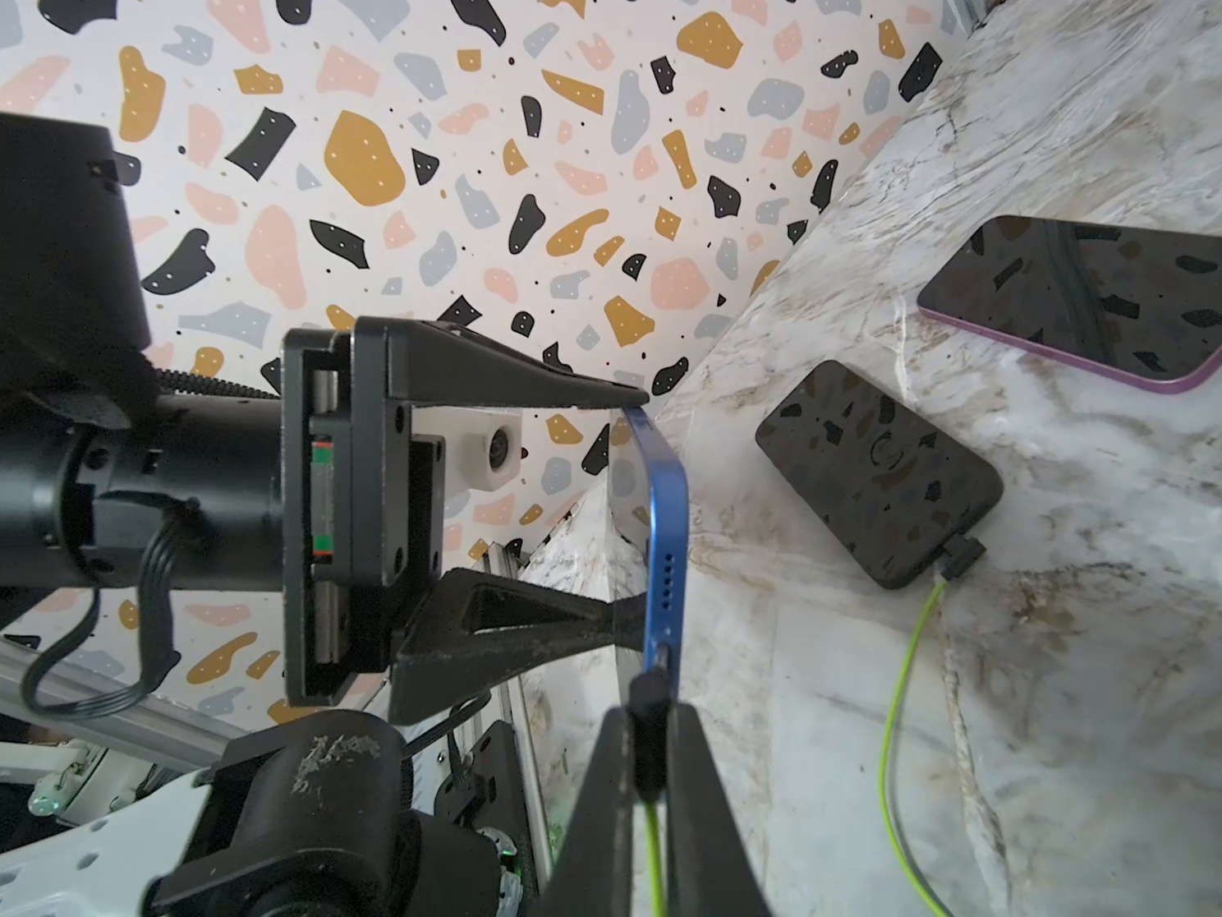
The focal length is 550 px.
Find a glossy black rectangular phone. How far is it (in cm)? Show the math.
Pixel: (879, 472)
Edge pixels: (822, 519), (922, 419)
Apparent size = sqrt((922 - 822)^2 + (519 - 419)^2) = 141 px
Actual size ≈ 7.0 cm
Distance = focal length * actual size / apparent size = 550 * 7.0 / 141 = 27.3 cm
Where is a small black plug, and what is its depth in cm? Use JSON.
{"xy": [648, 691], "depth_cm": 9.1}
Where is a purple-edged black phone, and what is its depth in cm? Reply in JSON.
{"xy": [1112, 297], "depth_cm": 25.1}
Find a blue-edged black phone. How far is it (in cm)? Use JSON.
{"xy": [666, 528], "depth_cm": 10.3}
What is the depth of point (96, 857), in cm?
21.4
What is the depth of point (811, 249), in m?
0.481
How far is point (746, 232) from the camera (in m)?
0.574
